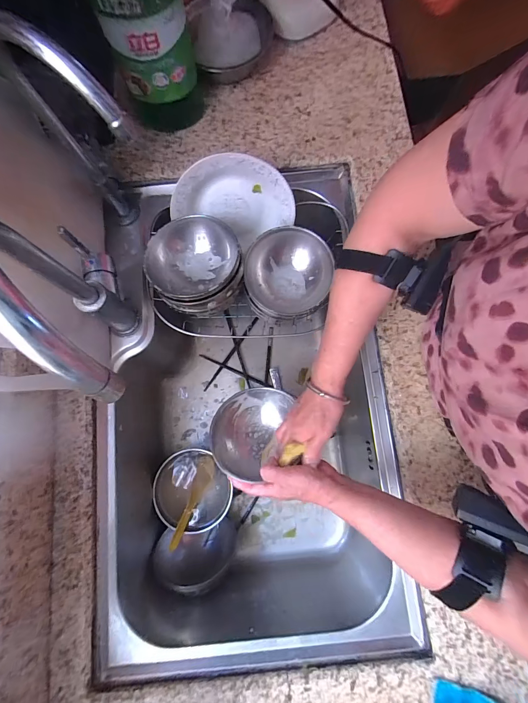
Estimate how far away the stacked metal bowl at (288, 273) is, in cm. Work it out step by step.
Opposite edges: (288, 226), (288, 320)
Actual size ≈ 15.4 cm
Size in pixels = 320 − 226 = 94 px
Focal length ≈ 310 px
Depth = focal length × actual size / size in pixels = 310 × 15.4 / 94 = 50.8 cm
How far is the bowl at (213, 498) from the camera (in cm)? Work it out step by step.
Opposite edges: (192, 448), (192, 532)
Actual size ≈ 16.3 cm
Size in pixels = 532 − 448 = 84 px
Depth = focal length × actual size / size in pixels = 310 × 16.3 / 84 = 60.2 cm
